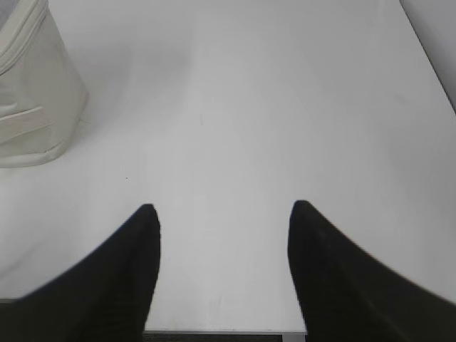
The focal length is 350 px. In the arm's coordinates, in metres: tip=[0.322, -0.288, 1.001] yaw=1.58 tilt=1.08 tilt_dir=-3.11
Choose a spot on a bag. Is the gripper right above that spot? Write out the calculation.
Bag: at (31, 100)
Where the gripper would land: below the picture
Offset right in the picture: about -0.198 m
Offset up in the picture: about 0.214 m
Picture right, in the arm's axes = (cos(yaw), sin(yaw)) = (cos(1.58), sin(1.58)) = (-0.009, 1.000)
Picture up, in the arm's axes = (-sin(yaw), cos(yaw)) = (-1.000, -0.009)
Move = offset right * picture right + offset up * picture up = -0.198 * (-0.009, 1.000) + 0.214 * (-1.000, -0.009) = (-0.212, -0.200) m
Goal = tip + move = (0.322, -0.288) + (-0.212, -0.200) = (0.110, -0.488) m
Length of the move = sqrt((-0.212)^2 + (-0.200)^2) = 0.291 m
Lined up (within 0.02 m)? 0.291 >= 0.02, so no
